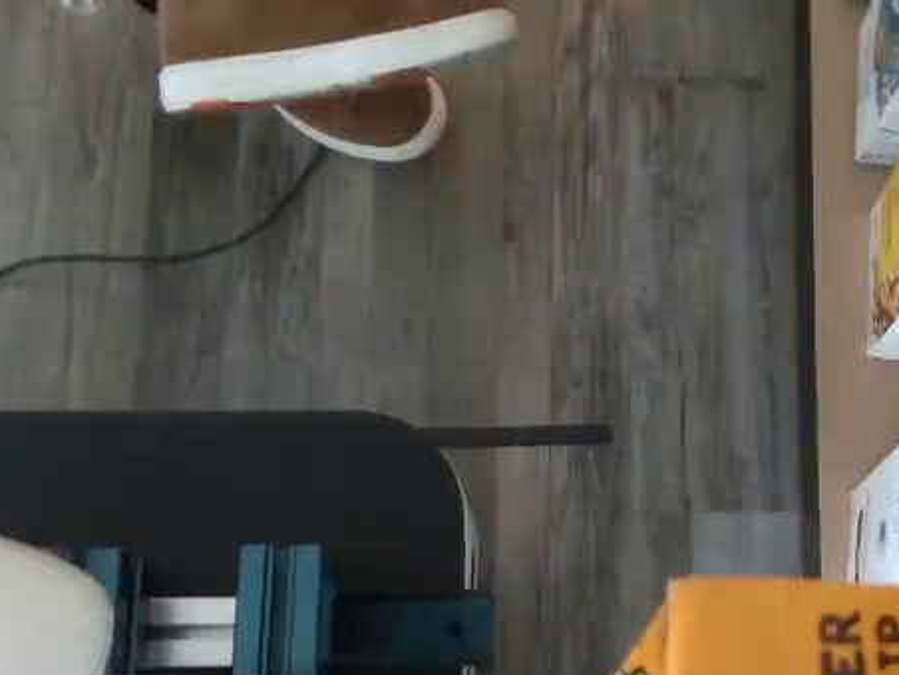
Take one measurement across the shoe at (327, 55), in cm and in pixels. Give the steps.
Actual size ≈ 25.1 cm
Endpoints: (162, 55), (468, 55)
Size in pixels = 468 − 162 = 306 px
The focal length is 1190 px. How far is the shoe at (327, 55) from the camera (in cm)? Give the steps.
Depth = focal length × actual size ÷ size in pixels = 1190 × 25.1 ÷ 306 = 97.6 cm
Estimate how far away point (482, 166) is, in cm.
113.8
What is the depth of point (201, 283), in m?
1.11
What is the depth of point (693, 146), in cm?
114.4
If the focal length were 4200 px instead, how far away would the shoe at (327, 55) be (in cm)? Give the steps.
Depth = focal length × actual size ÷ size in pixels = 4200 × 25.1 ÷ 306 = 344.5 cm
